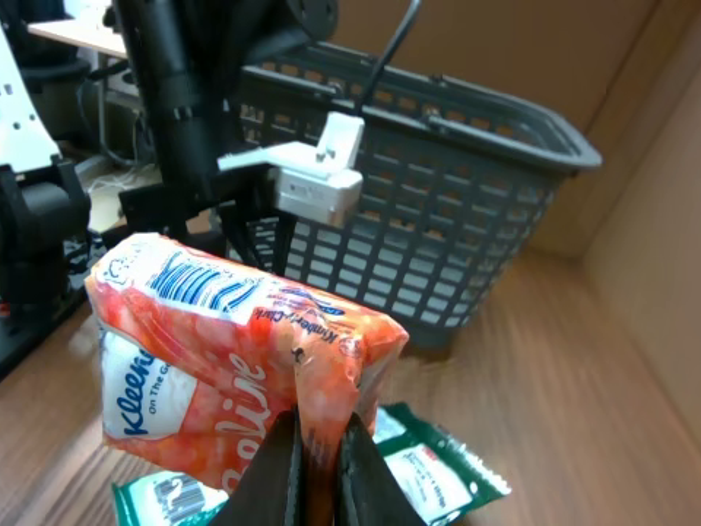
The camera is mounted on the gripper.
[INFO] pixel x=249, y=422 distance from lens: 11 centimeters
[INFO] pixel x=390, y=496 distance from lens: 6 centimeters
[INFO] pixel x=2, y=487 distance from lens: 33 centimeters
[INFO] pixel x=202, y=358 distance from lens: 11 centimeters
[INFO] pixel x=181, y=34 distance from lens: 25 centimeters
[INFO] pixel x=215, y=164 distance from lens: 27 centimeters
